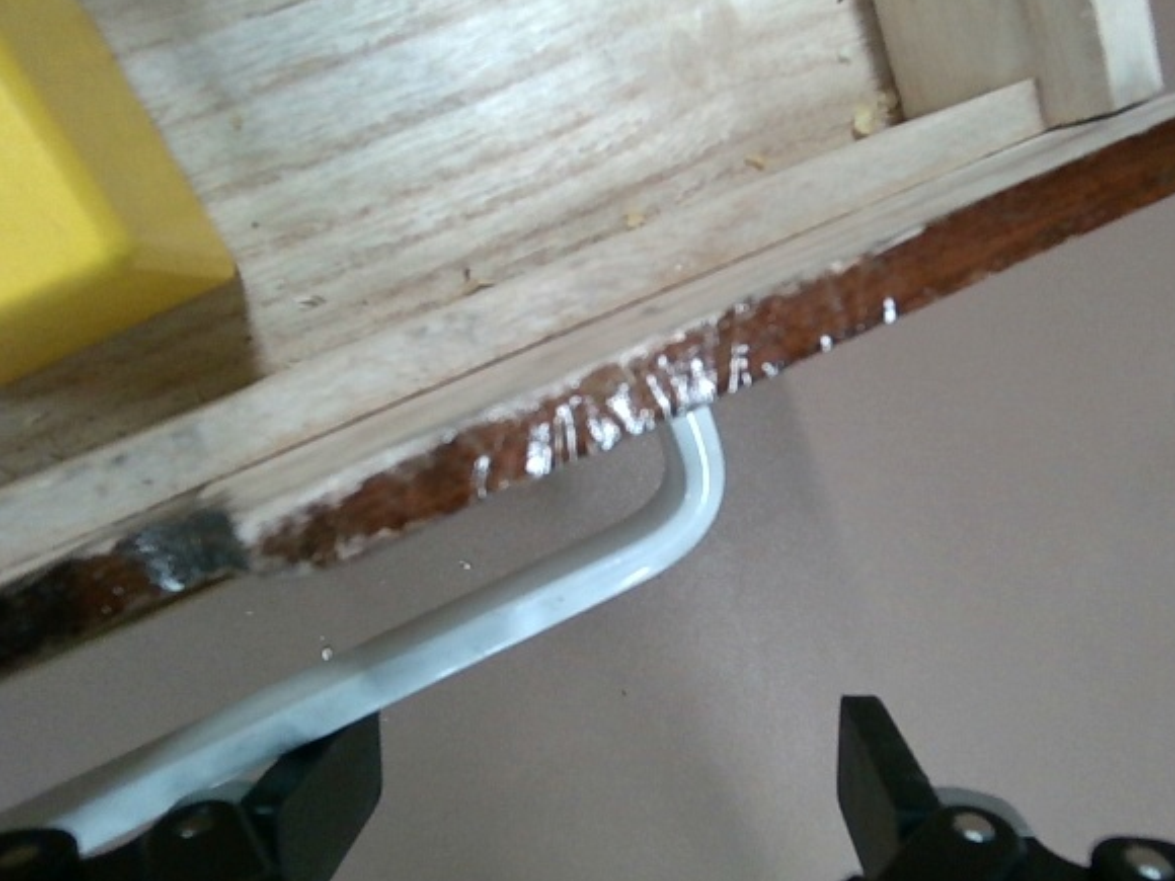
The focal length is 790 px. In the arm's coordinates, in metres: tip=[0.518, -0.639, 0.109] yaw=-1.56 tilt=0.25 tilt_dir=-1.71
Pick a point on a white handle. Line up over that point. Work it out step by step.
White handle: at (606, 574)
Where the gripper would land: (541, 588)
Error right in the image ~ -0.003 m
Error up in the image ~ 0.044 m
Image right, in the arm's axes = (cos(yaw), sin(yaw)) = (cos(-1.56), sin(-1.56)) = (0.011, -1.000)
Image up, in the arm's axes = (-sin(yaw), cos(yaw)) = (1.000, 0.011)
Move = error right * image right + error up * image up = -0.003 * (0.011, -1.000) + 0.044 * (1.000, 0.011) = (0.044, 0.003) m
Goal = tip + move = (0.518, -0.639) + (0.044, 0.003) = (0.562, -0.636) m
Length of the move = sqrt(0.044**2 + 0.003**2) = 0.044 m
Lined up to begin with (within 0.02 m)? 0.044 >= 0.02, so no
